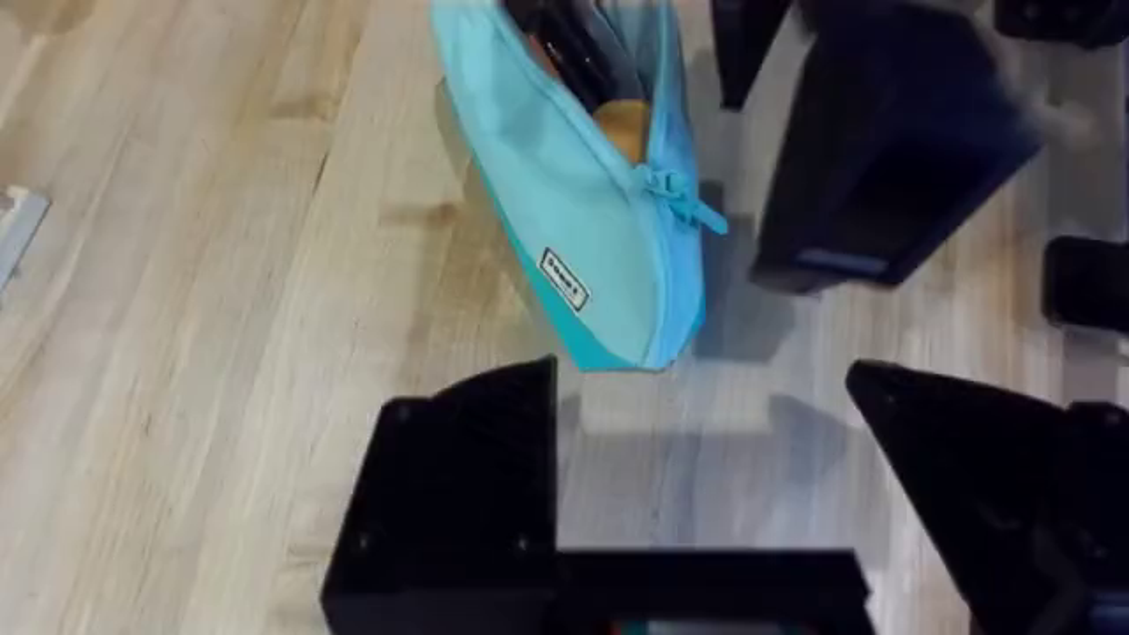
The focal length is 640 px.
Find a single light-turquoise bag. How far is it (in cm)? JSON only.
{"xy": [574, 212], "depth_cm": 29.6}
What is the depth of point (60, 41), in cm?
43.9
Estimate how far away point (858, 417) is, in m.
0.325
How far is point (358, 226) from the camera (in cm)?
37.9
